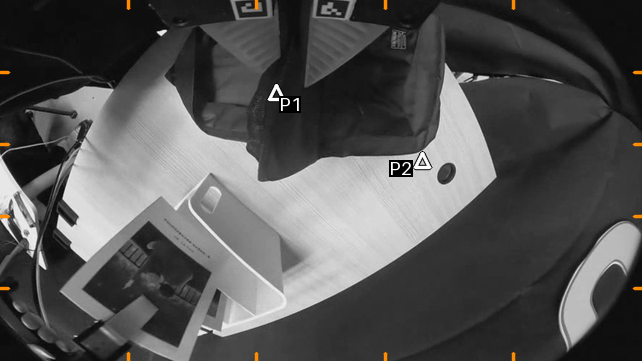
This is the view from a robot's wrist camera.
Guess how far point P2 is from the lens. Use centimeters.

Somewhere near 47.3 cm.

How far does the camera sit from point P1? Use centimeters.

Roughly 12.5 cm.

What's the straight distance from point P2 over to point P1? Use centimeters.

About 42.7 cm, straight-line.

